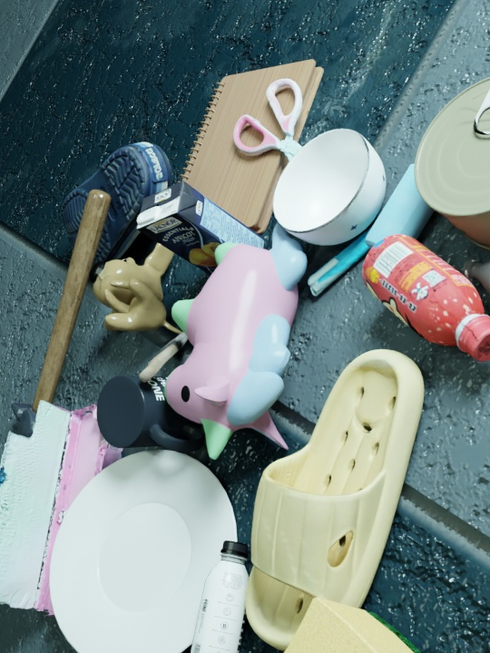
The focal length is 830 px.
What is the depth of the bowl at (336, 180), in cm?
80.0
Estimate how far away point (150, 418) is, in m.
0.80
